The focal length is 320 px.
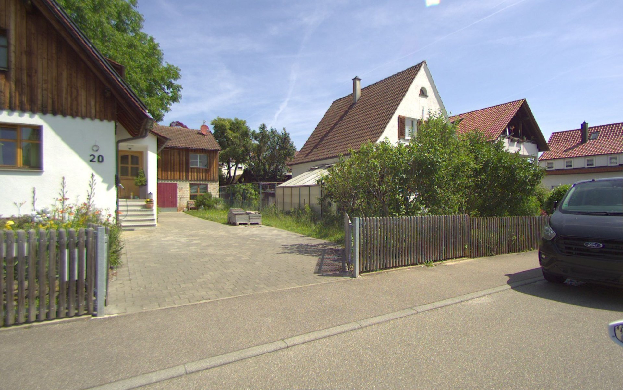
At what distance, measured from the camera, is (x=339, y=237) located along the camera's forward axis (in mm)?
9980

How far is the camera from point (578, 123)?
35.5 meters

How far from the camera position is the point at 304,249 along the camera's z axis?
27.7 ft

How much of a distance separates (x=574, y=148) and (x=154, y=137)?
133 feet

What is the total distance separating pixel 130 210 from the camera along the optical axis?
41.1ft

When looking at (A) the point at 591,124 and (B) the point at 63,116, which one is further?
(A) the point at 591,124

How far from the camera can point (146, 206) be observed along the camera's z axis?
1309 centimetres

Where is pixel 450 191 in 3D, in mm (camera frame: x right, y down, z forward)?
(4263, -178, 9968)

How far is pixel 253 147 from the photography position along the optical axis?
29714 mm

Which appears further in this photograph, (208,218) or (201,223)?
(208,218)

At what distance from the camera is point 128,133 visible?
43.7 ft

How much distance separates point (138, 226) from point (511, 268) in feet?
39.0

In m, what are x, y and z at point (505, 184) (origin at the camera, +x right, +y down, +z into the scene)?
(6.35, -0.42, 10.58)

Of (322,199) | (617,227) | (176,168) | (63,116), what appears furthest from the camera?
(176,168)

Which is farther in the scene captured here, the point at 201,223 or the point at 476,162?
the point at 201,223

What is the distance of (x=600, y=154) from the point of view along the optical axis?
105 feet

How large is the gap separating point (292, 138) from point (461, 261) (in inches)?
847

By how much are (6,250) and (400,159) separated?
7947 millimetres

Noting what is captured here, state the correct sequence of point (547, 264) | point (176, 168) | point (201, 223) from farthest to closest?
point (176, 168), point (201, 223), point (547, 264)

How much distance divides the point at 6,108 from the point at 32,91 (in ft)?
2.59

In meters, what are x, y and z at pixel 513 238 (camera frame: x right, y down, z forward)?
(5.80, 1.16, 9.31)

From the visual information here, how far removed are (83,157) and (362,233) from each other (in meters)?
9.33

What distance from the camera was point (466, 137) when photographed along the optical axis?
10705mm
